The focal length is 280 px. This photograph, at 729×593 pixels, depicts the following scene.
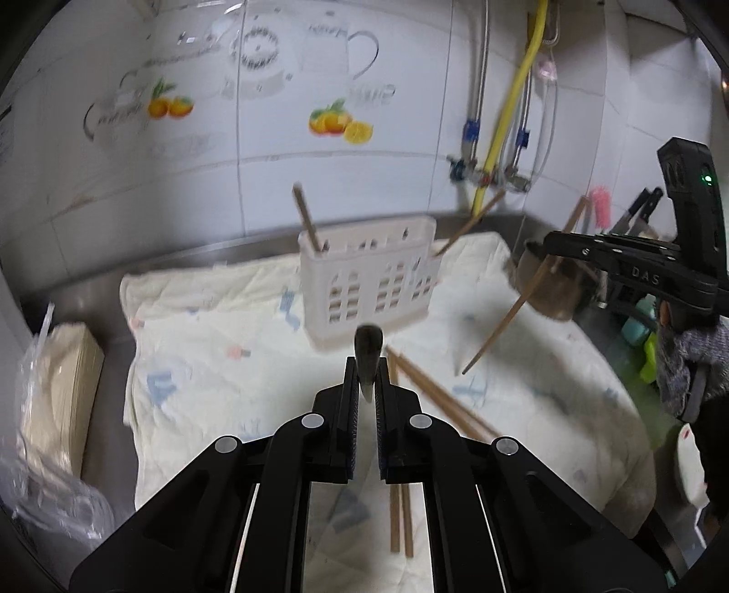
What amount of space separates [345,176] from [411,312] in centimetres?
23.1

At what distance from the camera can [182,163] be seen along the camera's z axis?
28.4 cm

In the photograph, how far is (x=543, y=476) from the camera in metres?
0.046

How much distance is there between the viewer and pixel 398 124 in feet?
1.270

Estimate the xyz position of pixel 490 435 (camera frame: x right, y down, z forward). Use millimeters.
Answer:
(141, 161, 271)

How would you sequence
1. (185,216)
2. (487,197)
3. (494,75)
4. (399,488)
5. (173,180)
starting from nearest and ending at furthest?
1. (399,488)
2. (173,180)
3. (185,216)
4. (494,75)
5. (487,197)

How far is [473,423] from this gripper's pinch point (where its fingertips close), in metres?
0.227

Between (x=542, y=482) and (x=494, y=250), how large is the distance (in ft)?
2.033

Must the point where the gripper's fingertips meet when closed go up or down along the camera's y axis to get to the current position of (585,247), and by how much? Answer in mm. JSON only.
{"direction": "up", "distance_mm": 69}

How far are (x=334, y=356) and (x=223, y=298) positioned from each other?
0.182m

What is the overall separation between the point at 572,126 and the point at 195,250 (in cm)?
78.5

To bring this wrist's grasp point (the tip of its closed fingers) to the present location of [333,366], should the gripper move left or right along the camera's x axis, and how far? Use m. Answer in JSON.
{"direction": "left", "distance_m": 0.043}

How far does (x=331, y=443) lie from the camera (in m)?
0.070

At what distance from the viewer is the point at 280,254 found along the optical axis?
399 mm

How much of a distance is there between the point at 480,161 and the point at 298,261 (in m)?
0.409

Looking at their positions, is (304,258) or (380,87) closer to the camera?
(304,258)

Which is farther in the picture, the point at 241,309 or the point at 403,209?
the point at 403,209

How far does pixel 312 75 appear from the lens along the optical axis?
11.45 inches

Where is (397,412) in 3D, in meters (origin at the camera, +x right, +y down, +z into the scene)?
(0.009, 0.037, 0.082)

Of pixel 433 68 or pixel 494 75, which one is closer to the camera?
pixel 433 68

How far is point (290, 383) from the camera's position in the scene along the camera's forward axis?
1.040ft

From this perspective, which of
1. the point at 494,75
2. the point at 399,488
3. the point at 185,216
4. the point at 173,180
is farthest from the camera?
the point at 494,75

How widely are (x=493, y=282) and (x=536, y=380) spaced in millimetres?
256

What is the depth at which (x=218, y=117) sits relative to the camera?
273 millimetres

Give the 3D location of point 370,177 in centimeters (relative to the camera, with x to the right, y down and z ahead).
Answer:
(0.6, -18.9, 42.5)

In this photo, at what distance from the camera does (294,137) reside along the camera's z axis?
337 millimetres

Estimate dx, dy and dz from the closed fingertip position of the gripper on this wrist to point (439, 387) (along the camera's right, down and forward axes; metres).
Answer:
(0.090, 0.080, 0.196)
